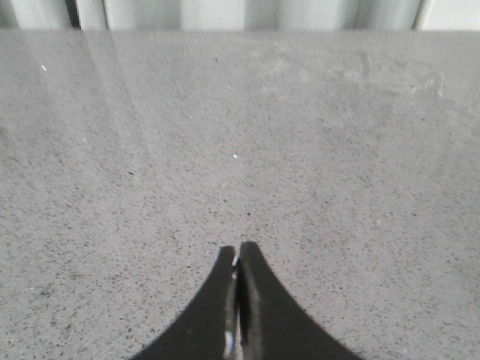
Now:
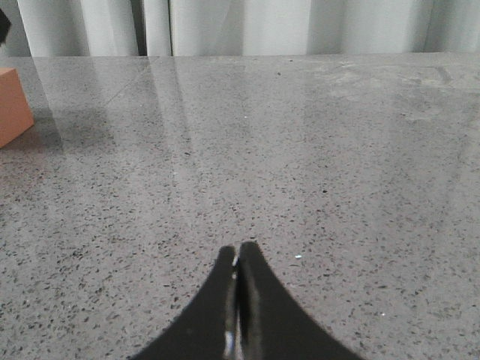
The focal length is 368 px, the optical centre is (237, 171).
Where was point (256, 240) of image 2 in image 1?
[191, 269]
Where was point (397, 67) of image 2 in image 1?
[325, 52]
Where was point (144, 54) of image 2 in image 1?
[78, 26]
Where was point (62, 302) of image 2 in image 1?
[40, 340]
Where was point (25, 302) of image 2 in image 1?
[10, 342]
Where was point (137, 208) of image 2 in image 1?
[91, 240]
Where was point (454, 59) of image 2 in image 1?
[377, 41]
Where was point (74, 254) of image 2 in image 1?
[42, 293]
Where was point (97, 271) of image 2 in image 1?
[64, 308]
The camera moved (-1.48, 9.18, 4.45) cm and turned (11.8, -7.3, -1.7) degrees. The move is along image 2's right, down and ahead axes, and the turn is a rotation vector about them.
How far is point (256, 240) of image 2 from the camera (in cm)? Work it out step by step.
Match in image 1: (191, 269)
Lens distortion: small
Without the rotation = (191, 269) rotated by (-11.8, 7.3, 1.7) degrees = (232, 354)
Disparity in y = 354 − 240 = 114 px
Pixels from centre = 354 − 171 = 183 px
Depth = (focal length × move down − pixels from centre × move ahead) ÷ disparity = (368 × 9.18 − 183 × 4.45) ÷ 114 = (3378.24 − 814.35) ÷ 114 = 2563.89 ÷ 114 = 22.5 cm
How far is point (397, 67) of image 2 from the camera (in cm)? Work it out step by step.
Match in image 1: (325, 52)
Lens distortion: small
Without the rotation = (325, 52) rotated by (-11.8, 7.3, 1.7) degrees = (374, 132)
Disparity in y = 132 − 67 = 65 px
Pixels from centre = 132 − 171 = -39 px
Depth = (focal length × move down − pixels from centre × move ahead) ÷ disparity = (368 × 9.18 − (-39) × 4.45) ÷ 65 = (3378.24 − (-173.55)) ÷ 65 = 3551.79 ÷ 65 = 54.6 cm
